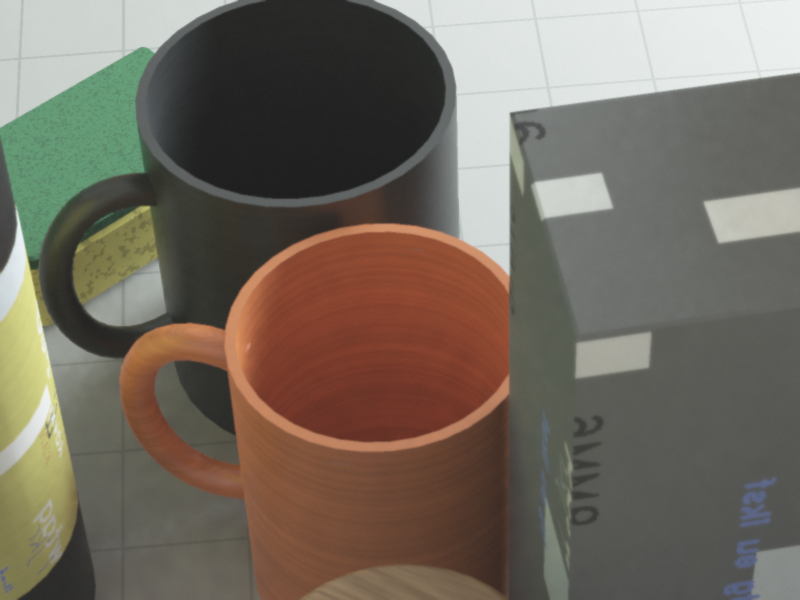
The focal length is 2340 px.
### Which is the closer of the two, the mug @ column 357, row 375 or point column 543, row 356?
Point column 543, row 356

### So is point column 444, row 269 further from the camera than 1 meter, would you say?
No

### Estimate depth: point column 310, row 452.
0.591 meters

### depth from camera for point column 255, row 16
0.699 meters

### Need to know the nearer one: point column 378, row 230 or point column 353, row 177.
Point column 378, row 230

### Estimate depth: point column 322, row 255.
0.640 meters

### How far is the mug @ column 357, row 375 located from point column 322, row 255?
0.054 meters

### How far do you reckon point column 310, row 452 is from point column 444, row 269?
0.077 meters

